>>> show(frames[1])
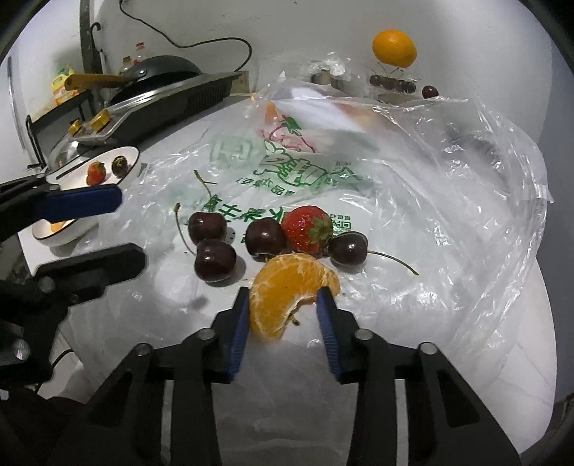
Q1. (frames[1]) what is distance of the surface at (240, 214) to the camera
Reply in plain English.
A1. About 18.5 cm from the camera.

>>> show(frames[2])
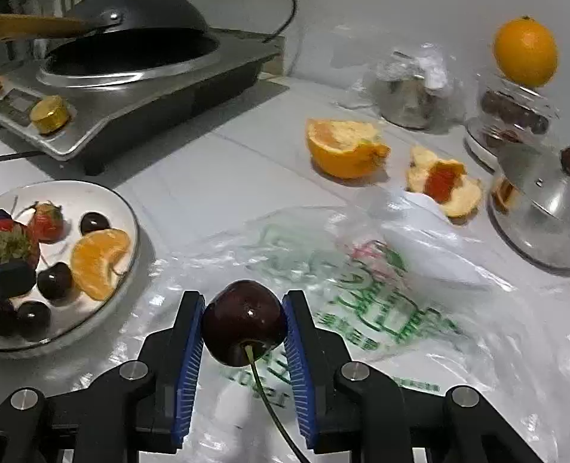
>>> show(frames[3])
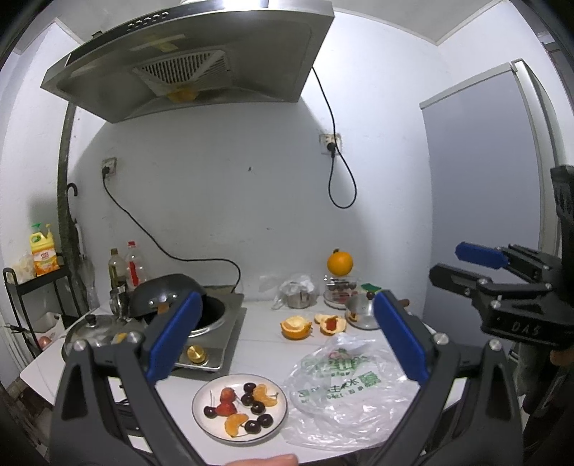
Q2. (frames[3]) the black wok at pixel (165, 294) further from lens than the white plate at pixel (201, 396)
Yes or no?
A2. Yes

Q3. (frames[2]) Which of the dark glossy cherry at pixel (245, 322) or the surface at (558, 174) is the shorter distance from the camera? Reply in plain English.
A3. Should be the dark glossy cherry at pixel (245, 322).

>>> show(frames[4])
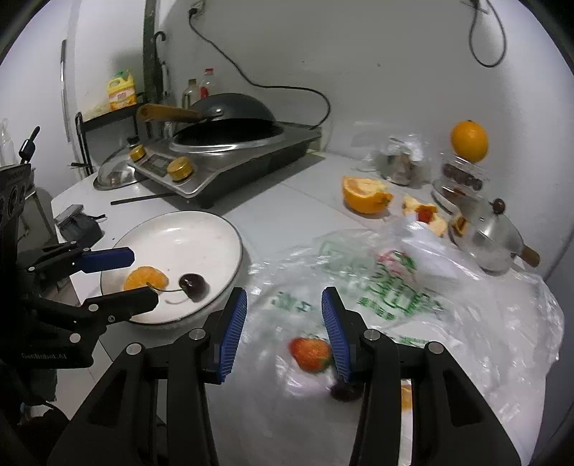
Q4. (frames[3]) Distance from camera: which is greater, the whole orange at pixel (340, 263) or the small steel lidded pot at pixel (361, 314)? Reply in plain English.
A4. The whole orange, by depth.

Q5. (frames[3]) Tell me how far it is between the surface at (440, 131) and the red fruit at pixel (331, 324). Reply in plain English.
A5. Approximately 78.4 cm.

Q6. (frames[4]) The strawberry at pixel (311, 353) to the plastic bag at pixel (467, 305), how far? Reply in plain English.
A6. Just about 17.8 cm.

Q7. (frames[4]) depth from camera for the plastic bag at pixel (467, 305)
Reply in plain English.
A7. That's 16.9 cm.

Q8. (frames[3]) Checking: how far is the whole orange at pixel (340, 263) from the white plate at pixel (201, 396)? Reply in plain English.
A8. Estimated: 60.3 cm.

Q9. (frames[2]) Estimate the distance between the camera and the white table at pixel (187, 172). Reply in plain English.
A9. It's roughly 38.5 cm from the lens.

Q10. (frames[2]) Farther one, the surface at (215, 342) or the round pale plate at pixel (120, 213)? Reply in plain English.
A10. The round pale plate at pixel (120, 213).

